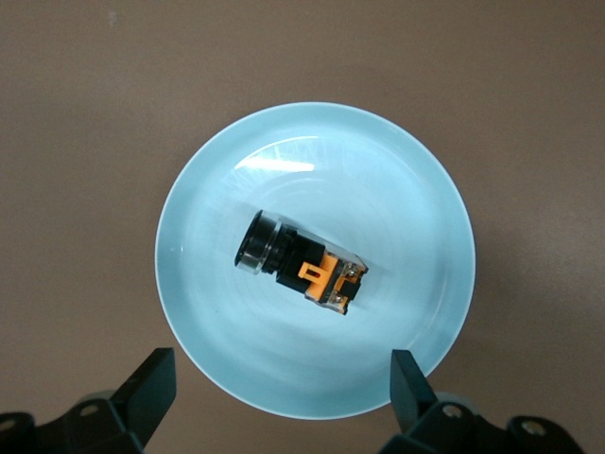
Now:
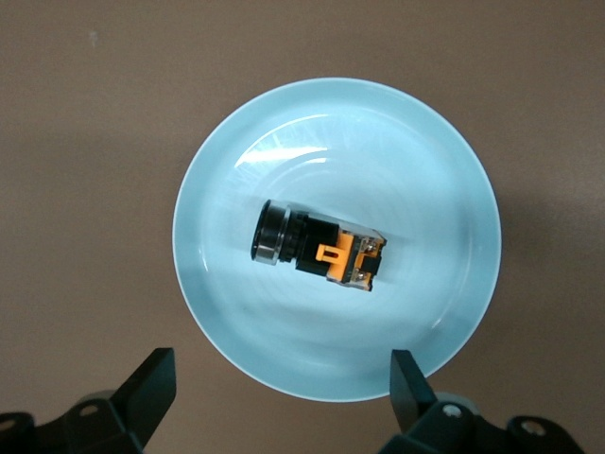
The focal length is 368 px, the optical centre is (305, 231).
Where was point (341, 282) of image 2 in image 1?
[318, 302]
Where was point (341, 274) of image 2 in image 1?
[320, 294]
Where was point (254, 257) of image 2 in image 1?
[237, 264]
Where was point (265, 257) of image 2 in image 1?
[248, 266]
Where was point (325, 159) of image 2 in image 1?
[321, 179]
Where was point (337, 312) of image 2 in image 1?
[308, 329]
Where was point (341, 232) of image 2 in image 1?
[326, 253]
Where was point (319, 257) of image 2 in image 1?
[301, 274]
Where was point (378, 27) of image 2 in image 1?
[392, 66]
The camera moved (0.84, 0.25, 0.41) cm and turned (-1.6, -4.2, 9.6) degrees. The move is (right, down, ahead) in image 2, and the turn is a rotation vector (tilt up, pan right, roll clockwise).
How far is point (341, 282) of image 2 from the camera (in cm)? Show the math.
Match in image 1: (318, 302)
Lens distortion: small
With the camera's turn undone = (318, 302) rotated by (1.6, 4.2, -9.6) degrees = (356, 286)
Parallax in x = 356 - 341 = 15 px
Pixels from centre = 356 - 305 = 51 px
Depth = (focal length * move right - pixels from centre * move ahead) / parallax = (368 * 0.84 - 51 * 0.41) / 15 = (309.12 - 20.91) / 15 = 288.21 / 15 = 19.2 cm
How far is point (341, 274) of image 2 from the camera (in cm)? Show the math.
Match in image 1: (320, 294)
Lens distortion: small
With the camera's turn undone = (320, 294) rotated by (1.6, 4.2, -9.6) degrees = (356, 278)
Parallax in x = 356 - 341 = 15 px
Pixels from centre = 356 - 305 = 51 px
Depth = (focal length * move right - pixels from centre * move ahead) / parallax = (368 * 0.84 - 51 * 0.41) / 15 = (309.12 - 20.91) / 15 = 288.21 / 15 = 19.2 cm
